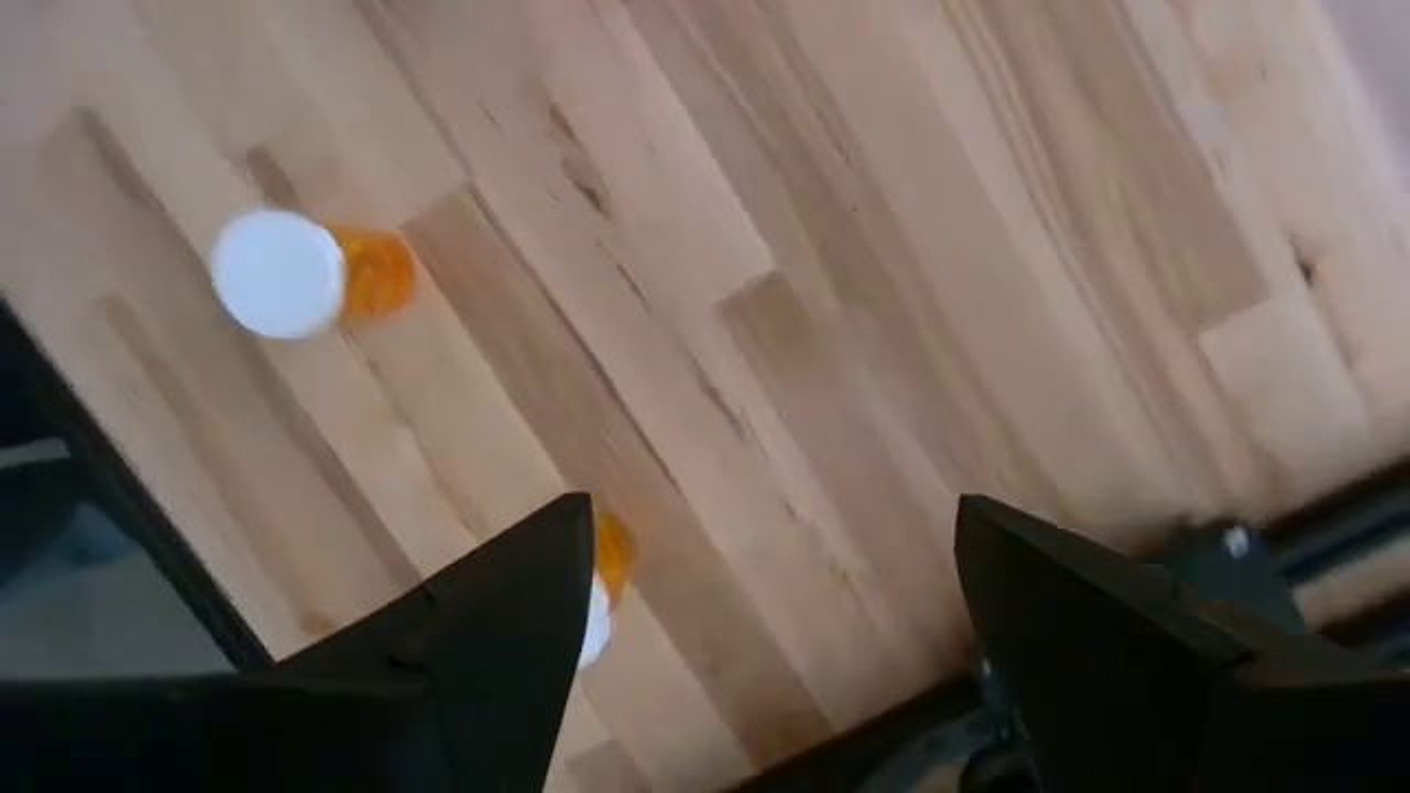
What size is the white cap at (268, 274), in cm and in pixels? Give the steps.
Physical size ≈ 4.8 cm
Opposite edges: (212, 274), (344, 274)
Size in pixels = 344 - 212 = 132 px
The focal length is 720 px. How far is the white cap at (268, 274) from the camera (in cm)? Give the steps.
Depth = focal length * physical size / size in pixels = 720 * 4.8 / 132 = 26.2 cm
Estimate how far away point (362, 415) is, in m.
0.333
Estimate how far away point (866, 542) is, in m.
0.324
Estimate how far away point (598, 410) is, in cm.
32.2
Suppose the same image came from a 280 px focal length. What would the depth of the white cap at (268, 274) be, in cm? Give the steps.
Depth = focal length * physical size / size in pixels = 280 * 4.8 / 132 = 10.2 cm
